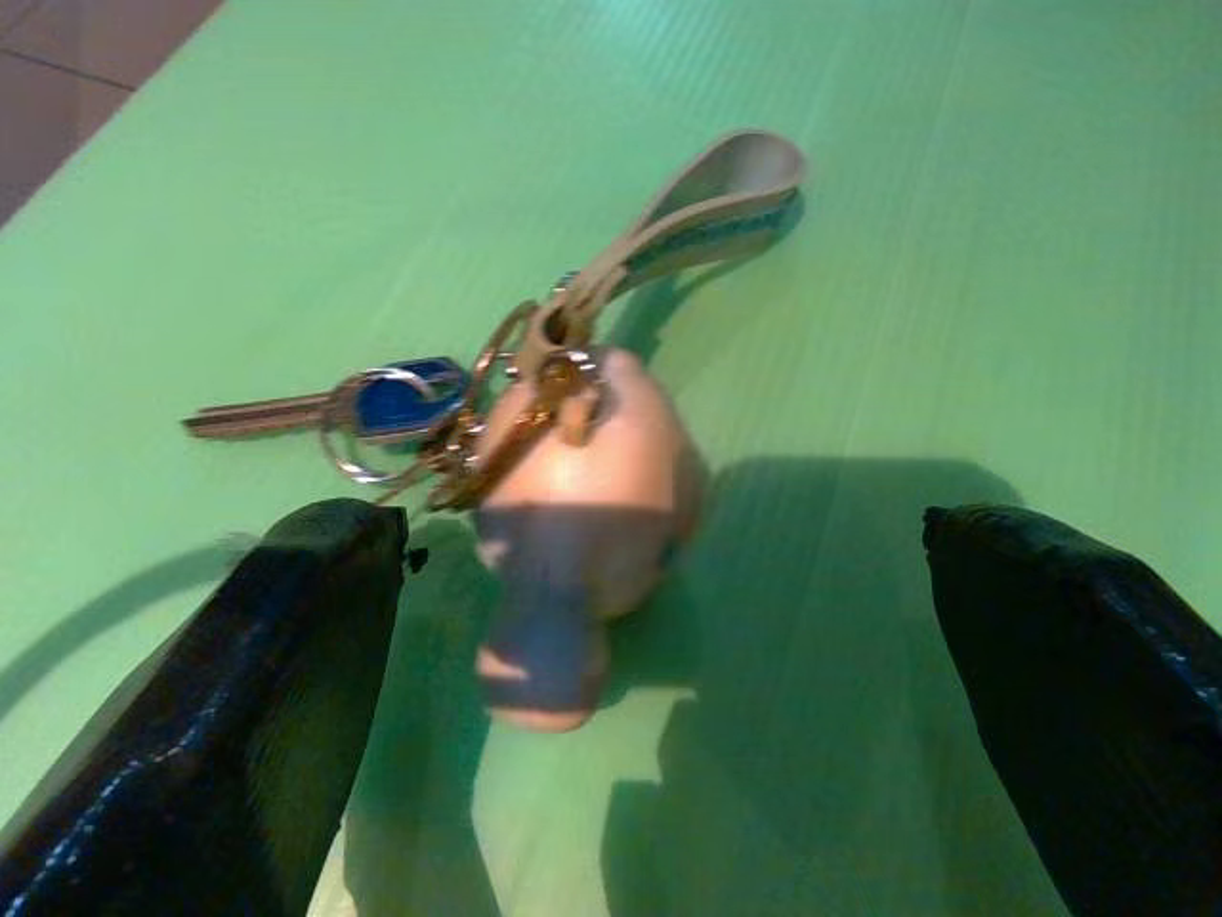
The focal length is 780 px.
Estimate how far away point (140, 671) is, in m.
0.073
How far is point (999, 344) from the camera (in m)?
0.129
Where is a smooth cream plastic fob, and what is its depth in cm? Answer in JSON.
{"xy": [579, 530], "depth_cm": 9.6}
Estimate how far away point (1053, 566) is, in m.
0.076
